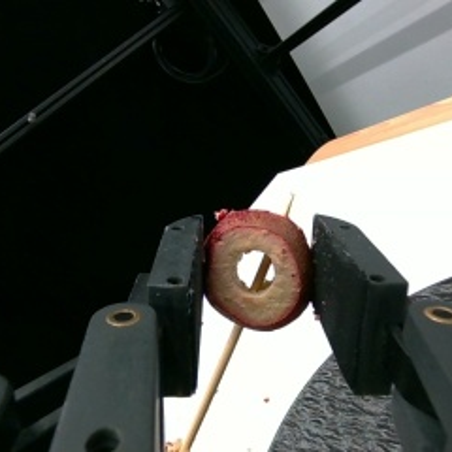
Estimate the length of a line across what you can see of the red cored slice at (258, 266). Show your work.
Real span ≈ 2.7 cm
Edges: (258, 211), (258, 328)
Span in the image = 328 - 211 = 117 px
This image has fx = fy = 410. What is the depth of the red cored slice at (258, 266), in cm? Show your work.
Distance = focal length · real span / span in the image = 410 · 2.7 / 117 = 9.5 cm
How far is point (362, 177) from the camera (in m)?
0.408
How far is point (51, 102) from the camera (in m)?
1.138
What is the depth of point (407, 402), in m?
0.068
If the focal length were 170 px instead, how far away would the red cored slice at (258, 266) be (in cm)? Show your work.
Distance = focal length · real span / span in the image = 170 · 2.7 / 117 = 3.9 cm
